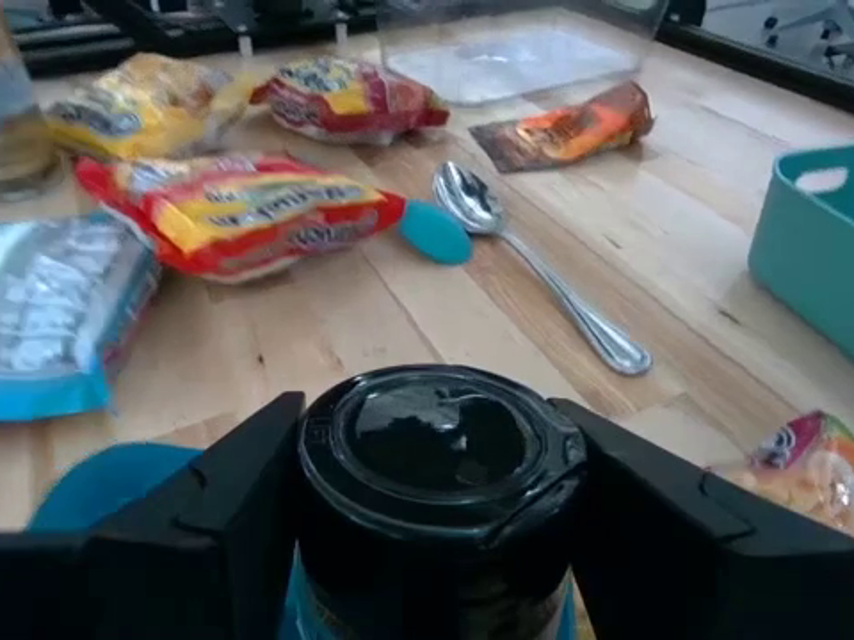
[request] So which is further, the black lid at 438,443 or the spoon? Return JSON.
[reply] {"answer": "spoon"}
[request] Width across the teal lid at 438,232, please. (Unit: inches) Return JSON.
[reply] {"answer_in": 1.8}
